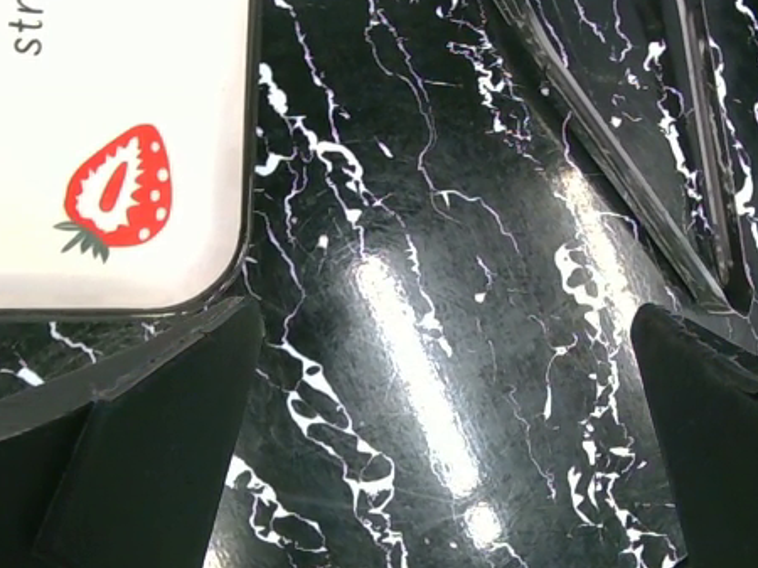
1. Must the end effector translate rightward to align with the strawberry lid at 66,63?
No
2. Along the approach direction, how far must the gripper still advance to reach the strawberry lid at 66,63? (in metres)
0.178 metres
